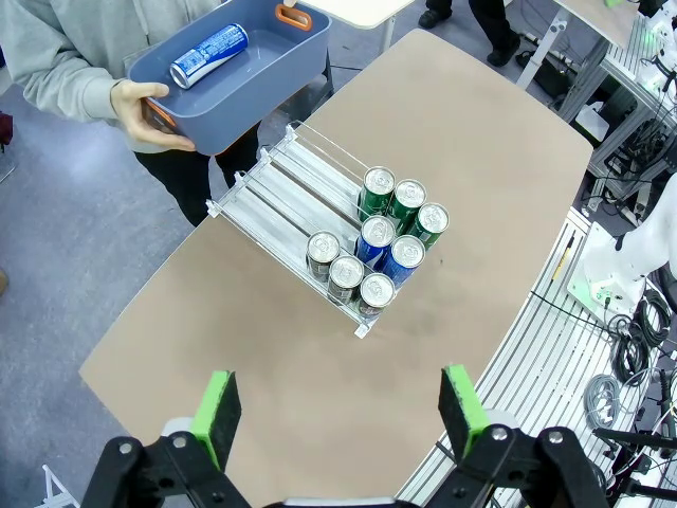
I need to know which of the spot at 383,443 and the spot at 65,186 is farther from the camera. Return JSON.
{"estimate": "spot at 65,186"}
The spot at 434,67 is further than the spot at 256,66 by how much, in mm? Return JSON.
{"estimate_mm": 291}
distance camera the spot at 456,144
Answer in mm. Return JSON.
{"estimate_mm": 798}
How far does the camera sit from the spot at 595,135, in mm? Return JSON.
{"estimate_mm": 1624}
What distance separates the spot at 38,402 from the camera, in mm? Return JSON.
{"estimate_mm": 1289}
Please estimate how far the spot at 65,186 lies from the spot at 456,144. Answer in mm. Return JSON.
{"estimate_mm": 1943}
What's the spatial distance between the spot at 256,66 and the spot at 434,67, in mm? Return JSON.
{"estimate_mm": 508}
